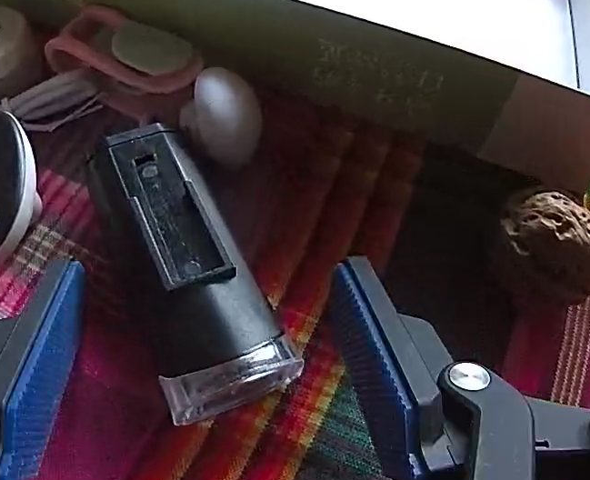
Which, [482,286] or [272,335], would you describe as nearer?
[272,335]

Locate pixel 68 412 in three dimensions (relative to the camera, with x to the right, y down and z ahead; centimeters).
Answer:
(-4.7, 4.0, 11.2)

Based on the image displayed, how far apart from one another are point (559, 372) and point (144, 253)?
10.4 cm

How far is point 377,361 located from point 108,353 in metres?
0.06

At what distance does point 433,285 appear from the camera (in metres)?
0.14

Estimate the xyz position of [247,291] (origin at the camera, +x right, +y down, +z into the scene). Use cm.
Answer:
(-0.9, 1.0, 10.9)

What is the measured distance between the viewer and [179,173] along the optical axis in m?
0.12

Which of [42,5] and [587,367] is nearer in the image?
[587,367]

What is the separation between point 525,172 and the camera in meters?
0.15

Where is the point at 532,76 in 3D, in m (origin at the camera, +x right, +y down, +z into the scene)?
(0.058, -0.036, 0.121)

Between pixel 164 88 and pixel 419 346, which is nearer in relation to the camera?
pixel 419 346

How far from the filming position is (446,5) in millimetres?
183

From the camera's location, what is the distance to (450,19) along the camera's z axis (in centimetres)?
18.0

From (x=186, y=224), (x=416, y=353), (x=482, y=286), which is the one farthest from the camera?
(x=482, y=286)

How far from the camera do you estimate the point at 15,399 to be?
7.4 cm

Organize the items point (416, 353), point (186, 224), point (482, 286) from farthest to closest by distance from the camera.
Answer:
point (482, 286)
point (186, 224)
point (416, 353)

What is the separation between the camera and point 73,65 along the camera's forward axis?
14.2cm

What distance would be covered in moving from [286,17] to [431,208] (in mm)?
62

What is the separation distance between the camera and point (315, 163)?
14.9 cm

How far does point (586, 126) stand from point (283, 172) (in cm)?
8.2

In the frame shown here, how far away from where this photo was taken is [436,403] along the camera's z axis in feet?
0.26

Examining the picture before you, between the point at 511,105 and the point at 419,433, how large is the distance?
3.46 inches

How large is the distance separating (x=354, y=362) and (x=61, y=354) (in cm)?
5.5
